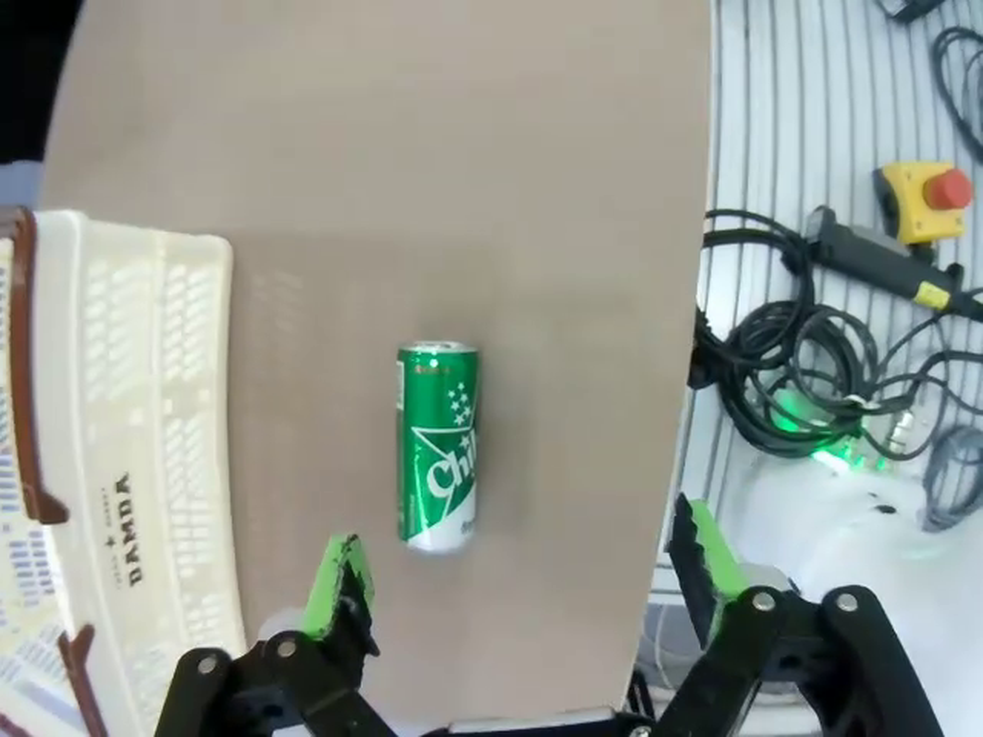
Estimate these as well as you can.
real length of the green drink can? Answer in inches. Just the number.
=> 5.3
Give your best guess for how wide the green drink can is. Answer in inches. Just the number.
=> 1.9
